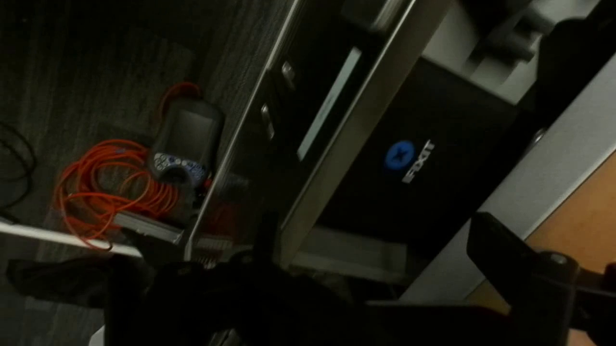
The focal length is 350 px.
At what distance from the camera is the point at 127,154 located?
1.044m

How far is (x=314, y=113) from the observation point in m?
0.204

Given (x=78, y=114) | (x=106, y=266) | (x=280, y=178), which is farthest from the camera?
(x=106, y=266)

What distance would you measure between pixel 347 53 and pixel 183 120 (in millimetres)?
912

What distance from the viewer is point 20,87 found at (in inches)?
36.05

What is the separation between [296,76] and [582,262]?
525mm

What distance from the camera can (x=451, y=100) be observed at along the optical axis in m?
0.218

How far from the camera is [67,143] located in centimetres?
102.1

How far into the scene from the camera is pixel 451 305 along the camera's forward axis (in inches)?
3.79

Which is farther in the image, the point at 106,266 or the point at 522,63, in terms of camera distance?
the point at 106,266

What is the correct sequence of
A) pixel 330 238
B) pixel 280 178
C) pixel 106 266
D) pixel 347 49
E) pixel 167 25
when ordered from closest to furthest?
1. pixel 347 49
2. pixel 280 178
3. pixel 330 238
4. pixel 167 25
5. pixel 106 266

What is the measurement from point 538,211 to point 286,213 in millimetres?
138

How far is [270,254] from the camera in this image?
123mm

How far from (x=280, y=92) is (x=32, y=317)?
55.18 inches

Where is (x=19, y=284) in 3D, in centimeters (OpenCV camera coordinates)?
(-100.7, 38.1, 122.9)

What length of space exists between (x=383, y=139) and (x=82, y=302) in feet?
4.795

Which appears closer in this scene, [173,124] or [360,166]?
[360,166]

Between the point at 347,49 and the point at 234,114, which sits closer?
the point at 347,49

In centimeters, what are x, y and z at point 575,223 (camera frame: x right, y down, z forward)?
(12.9, 2.3, 17.2)

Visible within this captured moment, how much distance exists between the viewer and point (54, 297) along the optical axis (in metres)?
1.272

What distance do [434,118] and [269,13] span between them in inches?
32.99

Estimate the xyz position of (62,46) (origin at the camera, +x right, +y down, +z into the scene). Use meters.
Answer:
(-0.618, -0.323, 0.884)

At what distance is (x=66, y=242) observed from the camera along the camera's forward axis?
46.68 inches
